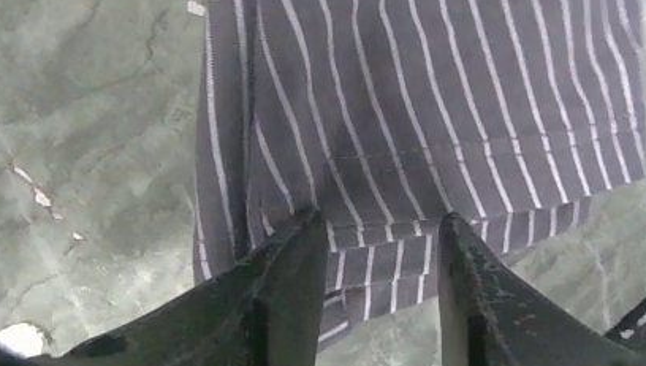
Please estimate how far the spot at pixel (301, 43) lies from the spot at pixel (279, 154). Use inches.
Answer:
1.0 in or so.
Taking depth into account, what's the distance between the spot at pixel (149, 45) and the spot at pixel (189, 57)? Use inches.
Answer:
Estimated: 0.3 in.
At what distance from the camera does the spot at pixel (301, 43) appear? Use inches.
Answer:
5.6 in or so.
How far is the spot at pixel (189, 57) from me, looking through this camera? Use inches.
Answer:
Its depth is about 5.5 in.
